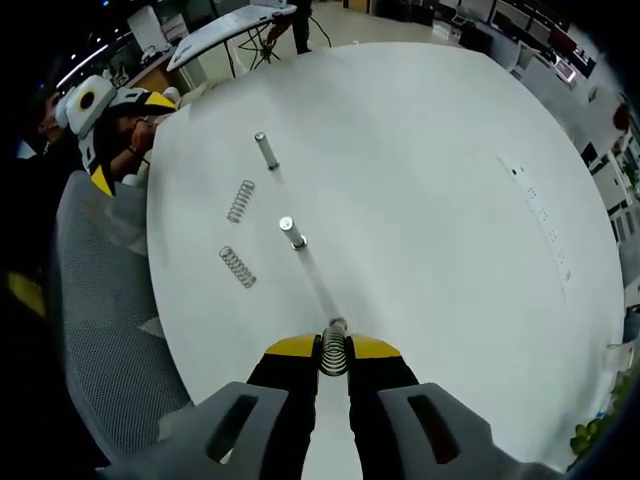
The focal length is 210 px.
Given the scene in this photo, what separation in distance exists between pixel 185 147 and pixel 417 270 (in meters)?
0.412

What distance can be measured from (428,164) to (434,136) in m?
0.063

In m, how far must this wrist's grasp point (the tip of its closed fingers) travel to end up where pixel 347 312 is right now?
0.078

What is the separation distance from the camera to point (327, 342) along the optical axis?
114mm

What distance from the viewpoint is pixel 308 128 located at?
27.2 cm

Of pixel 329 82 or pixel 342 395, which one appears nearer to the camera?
pixel 342 395

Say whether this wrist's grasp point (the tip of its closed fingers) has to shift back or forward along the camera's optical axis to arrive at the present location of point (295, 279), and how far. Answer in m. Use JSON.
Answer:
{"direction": "forward", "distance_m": 0.088}

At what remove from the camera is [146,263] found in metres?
0.248

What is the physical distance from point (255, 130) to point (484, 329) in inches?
16.31

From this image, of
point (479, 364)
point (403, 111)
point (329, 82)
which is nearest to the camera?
point (479, 364)

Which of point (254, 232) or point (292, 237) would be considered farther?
point (254, 232)

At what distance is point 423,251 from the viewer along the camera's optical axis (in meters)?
0.213

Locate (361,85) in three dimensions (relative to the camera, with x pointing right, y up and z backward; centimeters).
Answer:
(6.1, 28.6, -30.1)

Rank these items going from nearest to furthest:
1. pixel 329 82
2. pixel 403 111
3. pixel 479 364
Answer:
1. pixel 479 364
2. pixel 403 111
3. pixel 329 82

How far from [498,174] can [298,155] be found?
0.305 m

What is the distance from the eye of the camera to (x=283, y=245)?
0.225 m

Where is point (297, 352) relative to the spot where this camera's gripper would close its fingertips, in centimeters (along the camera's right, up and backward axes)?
(-1.8, 1.2, 3.8)

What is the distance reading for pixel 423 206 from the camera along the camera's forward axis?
22.8 centimetres

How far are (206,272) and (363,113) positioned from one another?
0.311 metres

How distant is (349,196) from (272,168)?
10.7 centimetres

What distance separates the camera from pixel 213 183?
25.6 cm

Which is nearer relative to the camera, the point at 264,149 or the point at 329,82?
the point at 264,149

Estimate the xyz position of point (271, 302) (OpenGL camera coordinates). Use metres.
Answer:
(-0.058, -0.061, -0.208)

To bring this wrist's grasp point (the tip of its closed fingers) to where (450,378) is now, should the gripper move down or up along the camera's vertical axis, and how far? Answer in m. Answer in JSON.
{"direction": "down", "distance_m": 0.088}

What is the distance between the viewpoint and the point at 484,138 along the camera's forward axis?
0.258m

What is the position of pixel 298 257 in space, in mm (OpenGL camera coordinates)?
(-31, -14, -220)

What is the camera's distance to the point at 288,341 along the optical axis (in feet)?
0.321
